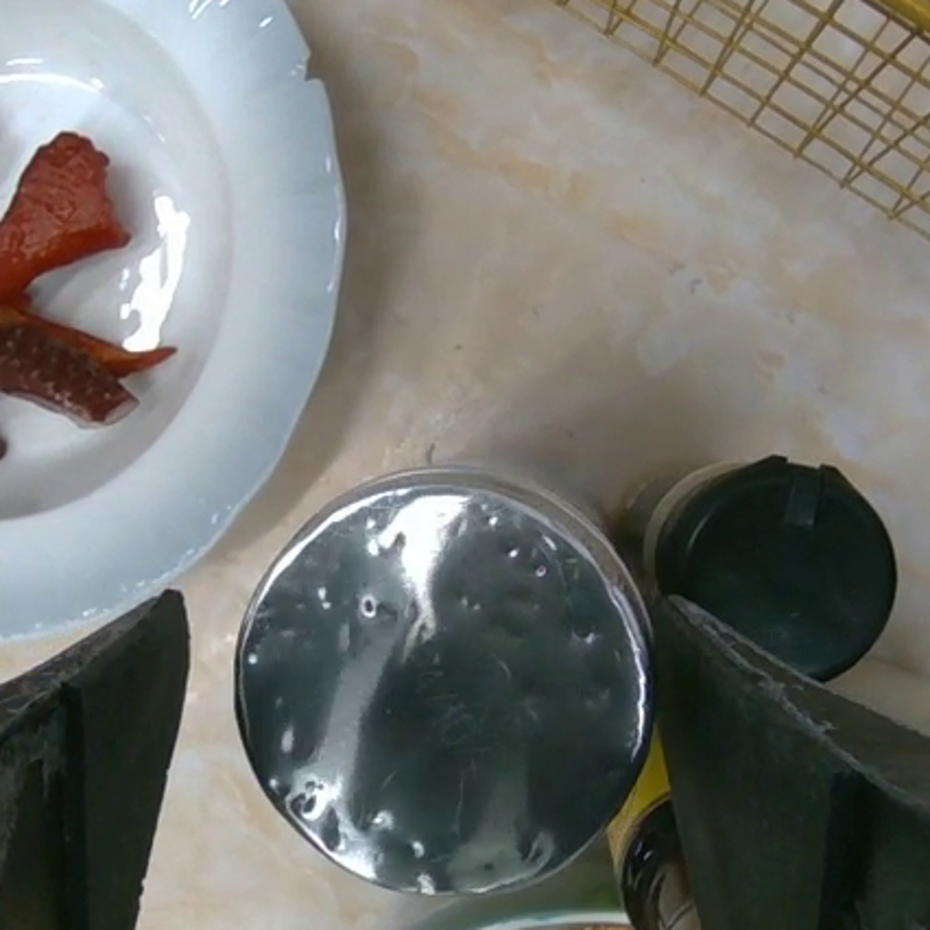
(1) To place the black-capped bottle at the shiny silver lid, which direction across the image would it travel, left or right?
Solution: left
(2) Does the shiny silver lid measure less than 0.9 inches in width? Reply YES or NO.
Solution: NO
